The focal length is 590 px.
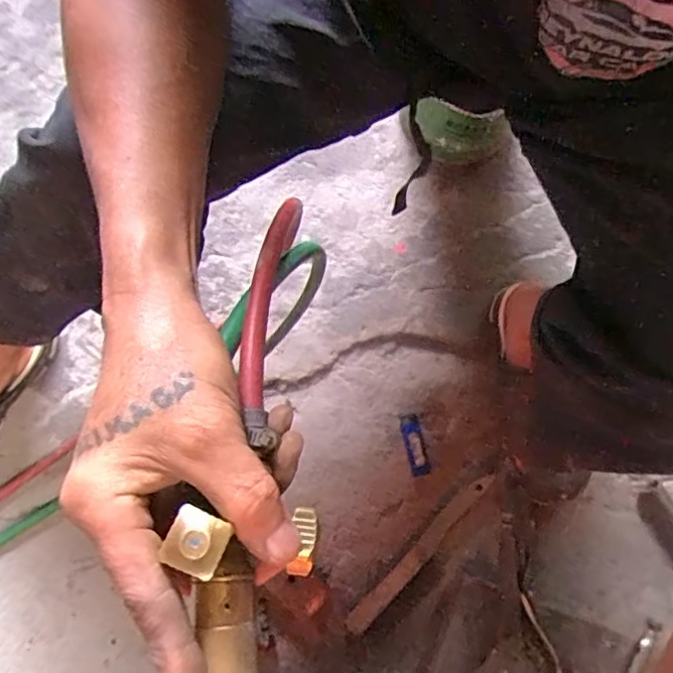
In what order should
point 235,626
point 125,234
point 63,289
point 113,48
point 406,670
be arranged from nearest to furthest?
point 235,626
point 125,234
point 113,48
point 63,289
point 406,670

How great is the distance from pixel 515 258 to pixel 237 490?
0.653 m

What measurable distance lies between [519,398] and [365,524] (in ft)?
0.805

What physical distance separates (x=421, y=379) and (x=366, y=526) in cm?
19.6

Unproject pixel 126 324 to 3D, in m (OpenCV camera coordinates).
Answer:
(-0.089, -0.005, 0.247)

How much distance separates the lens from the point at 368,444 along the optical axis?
2.410 feet

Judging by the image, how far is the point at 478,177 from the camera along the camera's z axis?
2.670 feet

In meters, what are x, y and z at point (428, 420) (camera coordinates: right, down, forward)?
(0.117, 0.106, 0.741)

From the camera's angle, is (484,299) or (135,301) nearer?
(135,301)

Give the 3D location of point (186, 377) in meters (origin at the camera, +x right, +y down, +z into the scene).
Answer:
(-0.060, 0.016, 0.236)

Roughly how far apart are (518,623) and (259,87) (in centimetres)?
60.2

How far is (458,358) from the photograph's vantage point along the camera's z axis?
0.761 m

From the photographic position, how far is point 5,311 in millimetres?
510

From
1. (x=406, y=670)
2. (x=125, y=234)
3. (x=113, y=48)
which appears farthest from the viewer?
(x=406, y=670)

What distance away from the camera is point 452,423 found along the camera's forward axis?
0.739 metres

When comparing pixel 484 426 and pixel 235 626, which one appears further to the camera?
pixel 484 426

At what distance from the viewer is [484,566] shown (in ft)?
2.228

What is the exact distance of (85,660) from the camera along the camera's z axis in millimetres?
680

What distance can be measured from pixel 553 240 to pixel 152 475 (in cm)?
70.2

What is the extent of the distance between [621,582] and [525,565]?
0.142 meters

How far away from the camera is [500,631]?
64.4 cm

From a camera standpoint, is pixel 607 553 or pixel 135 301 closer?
pixel 135 301

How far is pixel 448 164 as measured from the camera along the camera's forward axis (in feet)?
2.638
